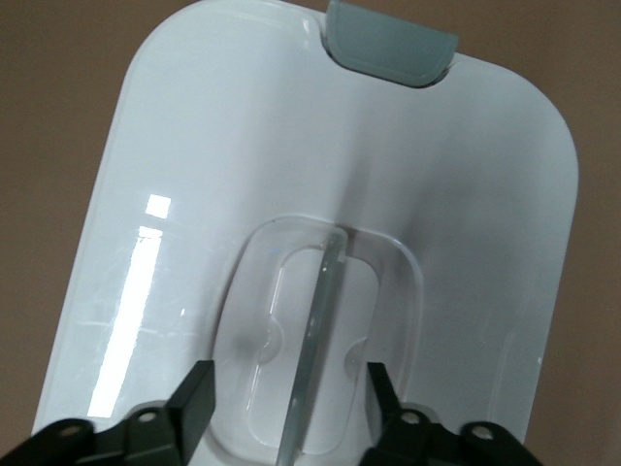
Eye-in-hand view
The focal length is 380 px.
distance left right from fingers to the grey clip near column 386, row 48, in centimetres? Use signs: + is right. 5.0
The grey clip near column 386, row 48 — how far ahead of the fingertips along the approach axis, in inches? 2.1
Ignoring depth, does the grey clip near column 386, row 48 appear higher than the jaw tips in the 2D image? yes
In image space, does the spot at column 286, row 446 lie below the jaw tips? yes
